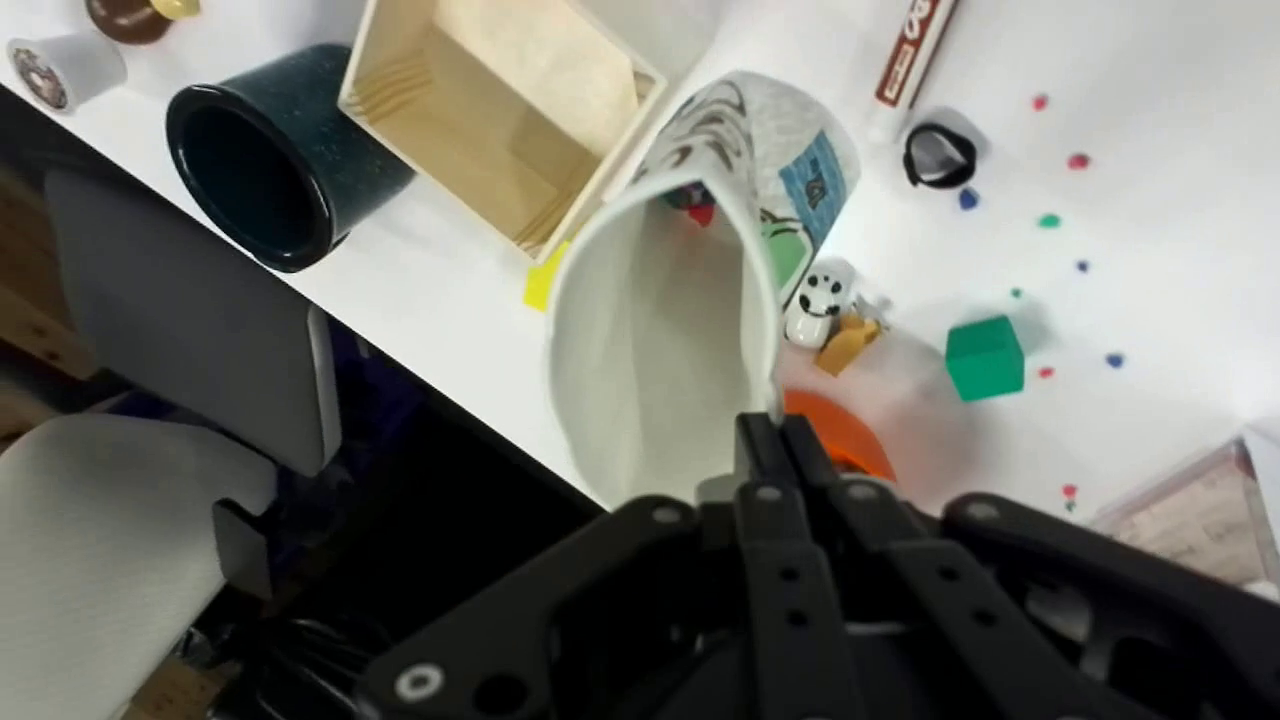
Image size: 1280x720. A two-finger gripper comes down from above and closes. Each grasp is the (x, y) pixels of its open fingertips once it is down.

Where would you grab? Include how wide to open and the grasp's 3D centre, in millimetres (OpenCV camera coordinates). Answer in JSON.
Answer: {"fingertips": [[881, 148], [1003, 155]], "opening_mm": 53, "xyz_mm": [136, -98, 338]}

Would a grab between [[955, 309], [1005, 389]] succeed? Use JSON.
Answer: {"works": true}

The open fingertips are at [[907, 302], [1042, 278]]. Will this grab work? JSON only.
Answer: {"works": false, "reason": "misses"}

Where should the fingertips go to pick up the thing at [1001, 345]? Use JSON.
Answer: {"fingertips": [[934, 360], [1042, 338]]}

